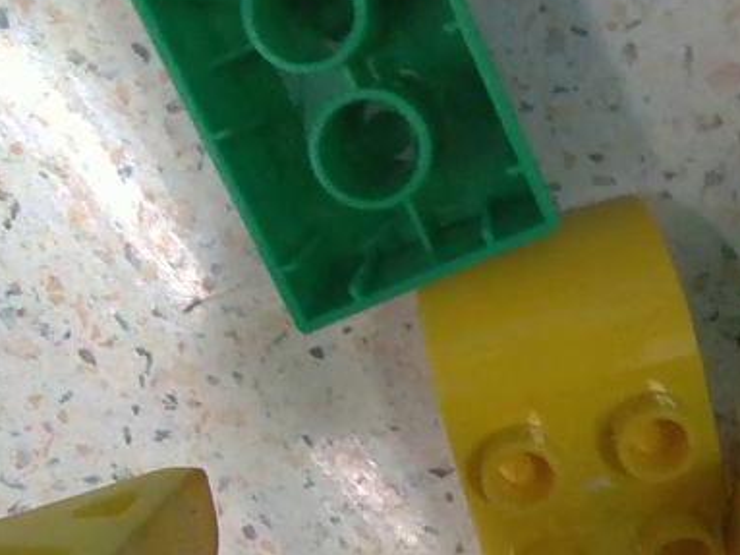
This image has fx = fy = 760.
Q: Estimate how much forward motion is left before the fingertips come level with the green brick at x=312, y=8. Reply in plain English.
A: The fingertips would draw even with the green brick at x=312, y=8 after a forward move of 2.2cm.
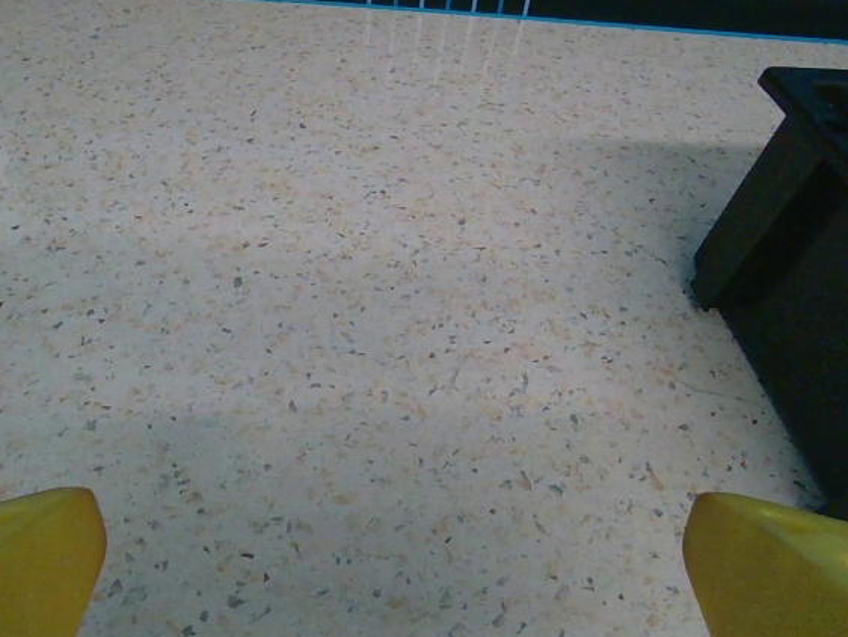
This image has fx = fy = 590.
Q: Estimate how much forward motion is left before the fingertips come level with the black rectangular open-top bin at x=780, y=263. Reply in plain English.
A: The fingertips would draw even with the black rectangular open-top bin at x=780, y=263 after a forward move of 11.1cm.
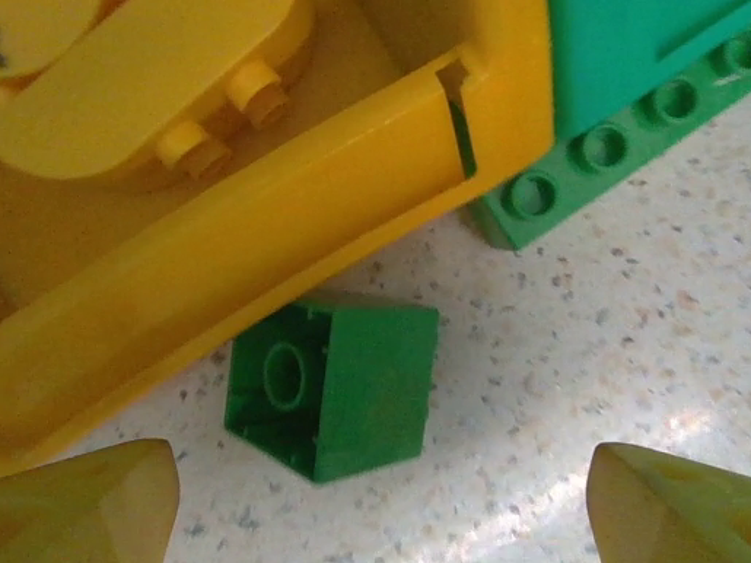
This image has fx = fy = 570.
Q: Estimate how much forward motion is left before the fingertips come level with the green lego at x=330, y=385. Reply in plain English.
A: The fingertips would draw even with the green lego at x=330, y=385 after a forward move of 1.0cm.
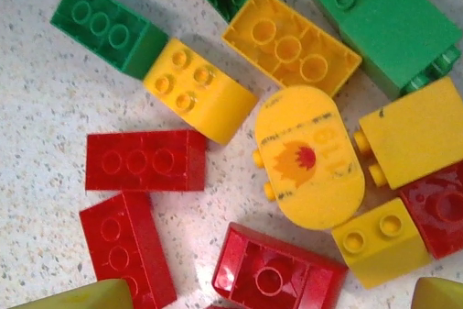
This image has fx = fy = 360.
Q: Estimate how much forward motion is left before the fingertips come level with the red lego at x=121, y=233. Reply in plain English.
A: The fingertips would draw even with the red lego at x=121, y=233 after a forward move of 8.6cm.
